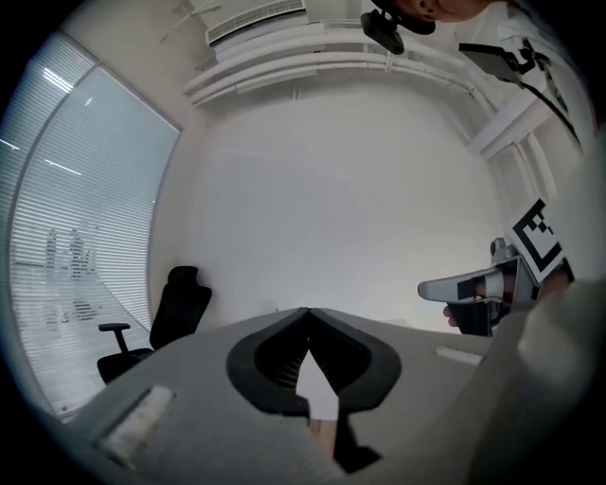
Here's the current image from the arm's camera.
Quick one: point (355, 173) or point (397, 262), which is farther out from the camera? point (355, 173)
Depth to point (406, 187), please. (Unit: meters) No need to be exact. 0.78
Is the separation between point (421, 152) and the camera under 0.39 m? no
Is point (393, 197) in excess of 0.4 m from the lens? yes
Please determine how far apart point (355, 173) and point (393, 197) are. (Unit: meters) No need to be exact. 0.29
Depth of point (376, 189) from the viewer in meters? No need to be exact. 0.82
